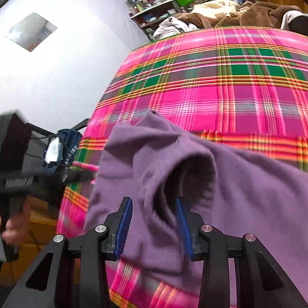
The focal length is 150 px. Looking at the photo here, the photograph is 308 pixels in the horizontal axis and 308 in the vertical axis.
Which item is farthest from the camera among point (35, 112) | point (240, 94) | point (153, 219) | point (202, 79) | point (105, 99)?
point (35, 112)

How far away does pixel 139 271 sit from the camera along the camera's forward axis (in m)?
0.165

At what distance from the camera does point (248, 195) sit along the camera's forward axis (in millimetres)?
128

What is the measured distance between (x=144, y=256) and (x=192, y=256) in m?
0.126

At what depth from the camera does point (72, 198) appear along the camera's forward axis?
1.034 feet

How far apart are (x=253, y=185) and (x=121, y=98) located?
0.352m

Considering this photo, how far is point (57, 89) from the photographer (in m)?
0.859

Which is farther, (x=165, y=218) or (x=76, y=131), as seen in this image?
(x=76, y=131)

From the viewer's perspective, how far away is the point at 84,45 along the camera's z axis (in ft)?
3.270

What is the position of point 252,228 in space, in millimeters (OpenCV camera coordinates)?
(104, 76, 114)

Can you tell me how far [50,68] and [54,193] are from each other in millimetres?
948

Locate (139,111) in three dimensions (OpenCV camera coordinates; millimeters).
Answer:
(-30, -89, 298)

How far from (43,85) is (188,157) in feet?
3.849

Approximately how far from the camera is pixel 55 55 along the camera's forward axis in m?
0.795

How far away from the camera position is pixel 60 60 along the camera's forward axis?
0.842 m

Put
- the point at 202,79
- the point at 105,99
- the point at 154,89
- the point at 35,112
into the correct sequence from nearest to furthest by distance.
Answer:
the point at 202,79, the point at 154,89, the point at 105,99, the point at 35,112

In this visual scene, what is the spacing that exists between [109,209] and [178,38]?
1.740ft

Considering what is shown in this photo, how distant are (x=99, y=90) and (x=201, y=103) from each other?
4.046 ft

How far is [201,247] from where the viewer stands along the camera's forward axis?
0.215 feet

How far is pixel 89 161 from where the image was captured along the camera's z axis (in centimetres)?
32.5

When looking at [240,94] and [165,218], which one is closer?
[165,218]

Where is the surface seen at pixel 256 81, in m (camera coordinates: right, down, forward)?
(0.175, -0.127, 0.182)

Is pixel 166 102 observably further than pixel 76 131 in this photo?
No
